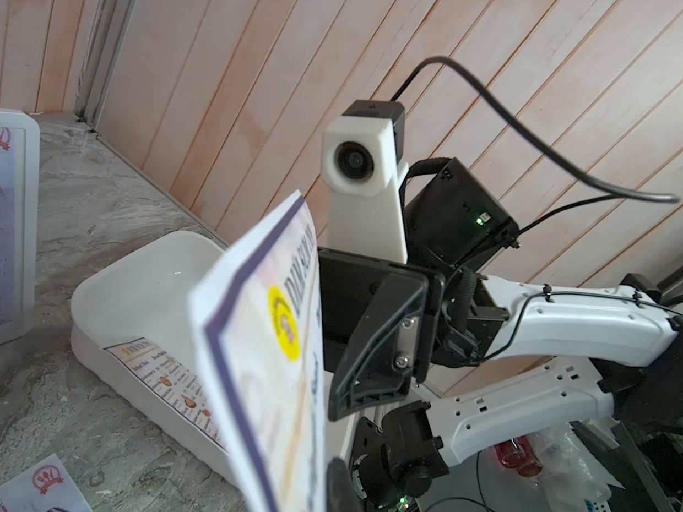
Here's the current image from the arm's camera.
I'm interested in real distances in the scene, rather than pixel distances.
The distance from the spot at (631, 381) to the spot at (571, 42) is 0.450 metres.
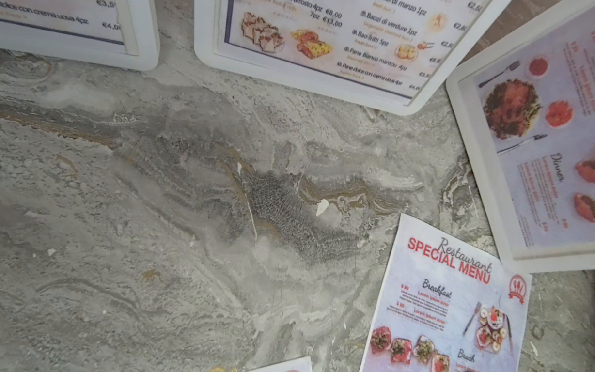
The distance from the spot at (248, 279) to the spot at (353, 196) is 0.091 metres.
